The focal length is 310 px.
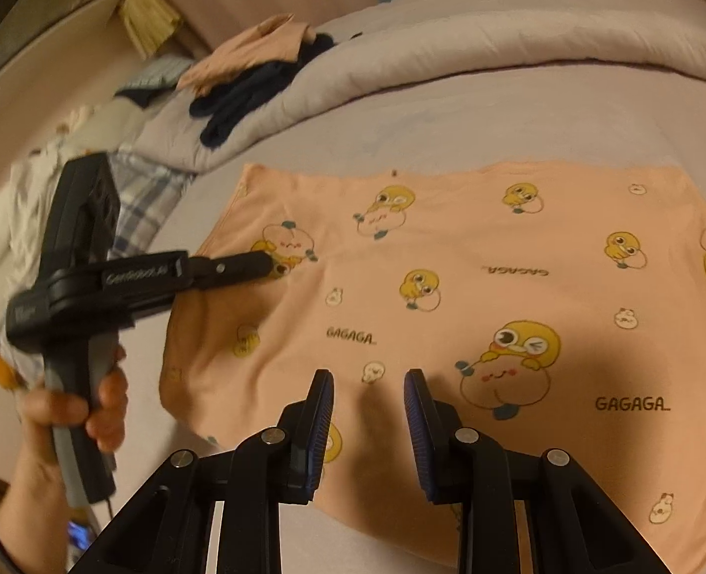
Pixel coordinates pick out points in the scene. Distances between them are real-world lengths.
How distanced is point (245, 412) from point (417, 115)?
0.285m

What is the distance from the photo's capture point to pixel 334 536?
10.5cm

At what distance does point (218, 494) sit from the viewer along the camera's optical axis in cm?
6.1

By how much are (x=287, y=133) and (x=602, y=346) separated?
0.463 metres

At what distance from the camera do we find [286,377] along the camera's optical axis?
160mm

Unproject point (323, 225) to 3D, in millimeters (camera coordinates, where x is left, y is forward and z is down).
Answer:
(21, 212, -43)

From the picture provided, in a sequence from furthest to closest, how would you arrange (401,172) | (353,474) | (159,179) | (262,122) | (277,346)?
1. (159,179)
2. (262,122)
3. (401,172)
4. (277,346)
5. (353,474)

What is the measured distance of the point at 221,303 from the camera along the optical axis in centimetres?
17.9

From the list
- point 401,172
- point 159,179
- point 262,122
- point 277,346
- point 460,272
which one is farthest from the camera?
point 159,179

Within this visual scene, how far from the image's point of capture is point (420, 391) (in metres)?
0.094

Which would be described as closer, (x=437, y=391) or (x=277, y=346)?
(x=437, y=391)

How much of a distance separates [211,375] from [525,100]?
0.316m

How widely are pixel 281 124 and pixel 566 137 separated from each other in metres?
0.403

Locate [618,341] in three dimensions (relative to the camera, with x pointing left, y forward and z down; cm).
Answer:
(-10.1, 8.4, 2.0)

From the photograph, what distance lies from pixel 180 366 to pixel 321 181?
0.558 feet

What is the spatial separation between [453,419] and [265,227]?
0.174 meters

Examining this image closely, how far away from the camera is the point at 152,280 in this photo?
0.443ft

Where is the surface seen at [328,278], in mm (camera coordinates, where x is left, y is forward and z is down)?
(15, 189, -5)

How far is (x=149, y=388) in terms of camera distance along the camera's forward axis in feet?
0.867

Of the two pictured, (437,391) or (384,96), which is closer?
(437,391)

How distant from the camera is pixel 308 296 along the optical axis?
186 millimetres

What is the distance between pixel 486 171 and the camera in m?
0.169

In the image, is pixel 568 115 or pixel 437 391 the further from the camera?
pixel 568 115
